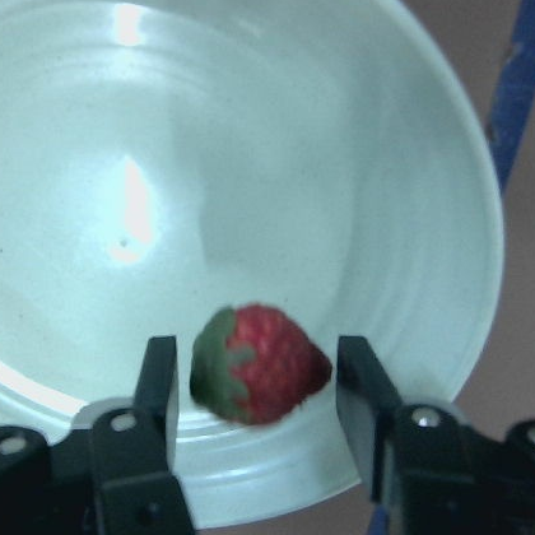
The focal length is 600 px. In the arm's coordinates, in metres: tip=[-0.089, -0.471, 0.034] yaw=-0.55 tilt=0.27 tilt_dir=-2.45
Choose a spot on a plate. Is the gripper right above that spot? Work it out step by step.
Plate: pixel (145, 128)
Spot straight below the gripper: (259, 371)
Error right in the image ≈ -0.034 m
Error up in the image ≈ 0.055 m
Image right, in the arm's axes = (cos(yaw), sin(yaw)) = (cos(-0.55), sin(-0.55)) = (0.853, -0.523)
Image up, in the arm's axes = (-sin(yaw), cos(yaw)) = (0.523, 0.853)
Move = error right * image right + error up * image up = -0.034 * (0.853, -0.523) + 0.055 * (0.523, 0.853) = (0.000, 0.065) m
New position = tip + move = (-0.089, -0.471) + (0.000, 0.065) = (-0.089, -0.406) m
Length of the move = sqrt(0.000^2 + 0.065^2) = 0.065 m
Lined up (within 0.02 m)? 0.065 >= 0.02, so no
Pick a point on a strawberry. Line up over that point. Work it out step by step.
Strawberry: pixel (259, 366)
Spot straight below the gripper: (259, 371)
Error right in the image ≈ 0.000 m
Error up in the image ≈ 0.017 m
Image right, in the arm's axes = (cos(yaw), sin(yaw)) = (cos(-0.55), sin(-0.55)) = (0.853, -0.523)
Image up, in the arm's axes = (-sin(yaw), cos(yaw)) = (0.523, 0.853)
Move = error right * image right + error up * image up = 0.000 * (0.853, -0.523) + 0.017 * (0.523, 0.853) = (0.009, 0.015) m
New position = tip + move = (-0.089, -0.471) + (0.009, 0.015) = (-0.080, -0.456) m
Length of the move = sqrt(0.009^2 + 0.015^2) = 0.017 m
Lined up to begin with (within 0.02 m)? 0.017 < 0.02, so yes
